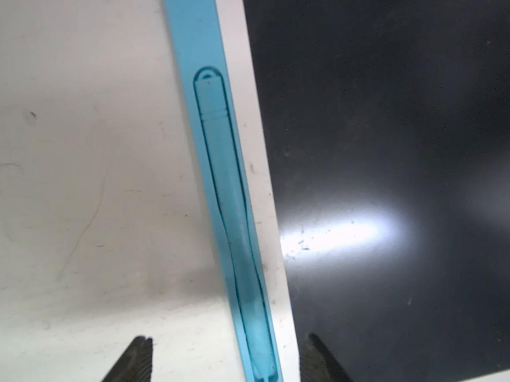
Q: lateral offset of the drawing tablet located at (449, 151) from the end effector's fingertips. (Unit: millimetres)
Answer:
right 85 mm
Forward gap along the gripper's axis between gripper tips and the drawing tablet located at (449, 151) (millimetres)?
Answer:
43 mm
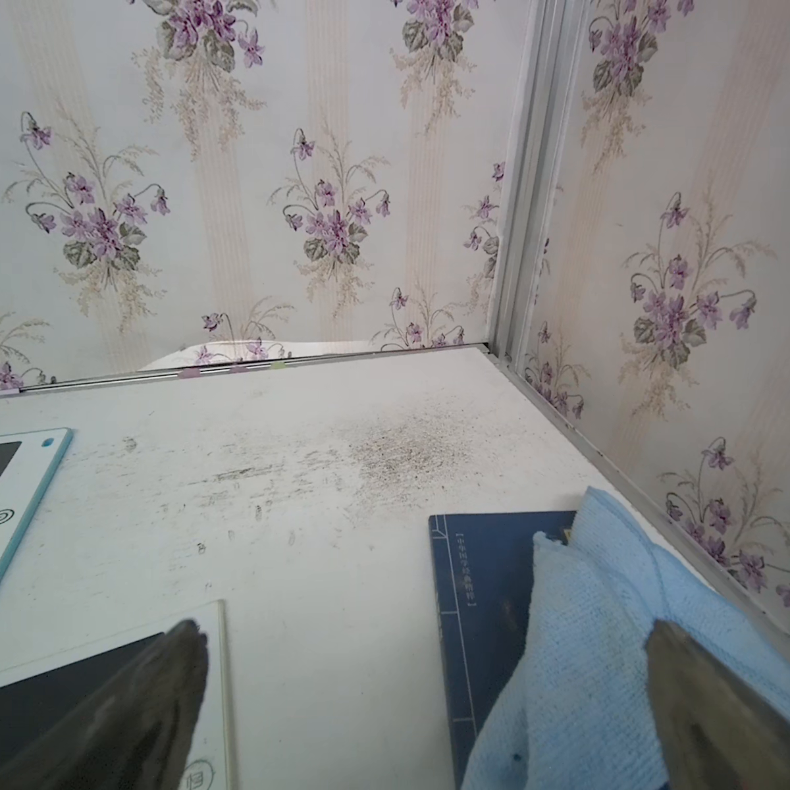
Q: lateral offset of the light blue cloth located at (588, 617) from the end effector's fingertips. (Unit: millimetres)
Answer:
right 73 mm
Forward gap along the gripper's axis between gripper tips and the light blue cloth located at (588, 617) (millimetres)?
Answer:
67 mm
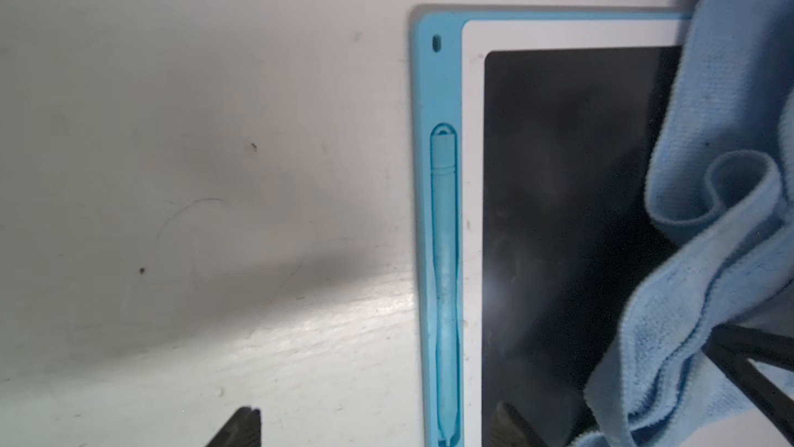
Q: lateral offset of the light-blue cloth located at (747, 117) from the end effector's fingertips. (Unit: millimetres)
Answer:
right 161 mm
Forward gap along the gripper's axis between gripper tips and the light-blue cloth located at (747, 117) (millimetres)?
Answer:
99 mm
